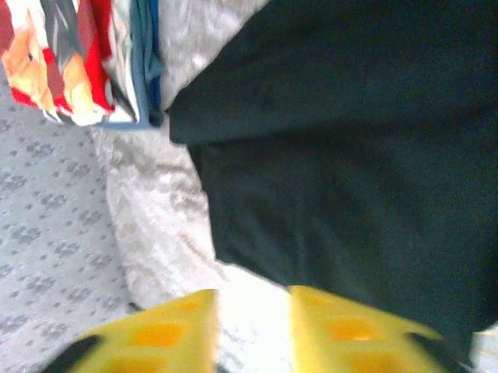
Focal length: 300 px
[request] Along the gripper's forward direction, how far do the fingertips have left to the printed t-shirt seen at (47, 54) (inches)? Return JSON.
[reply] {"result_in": 14.0}
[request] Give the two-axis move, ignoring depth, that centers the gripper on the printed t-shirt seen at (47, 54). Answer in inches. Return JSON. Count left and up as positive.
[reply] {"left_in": 10.3, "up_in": 2.4}
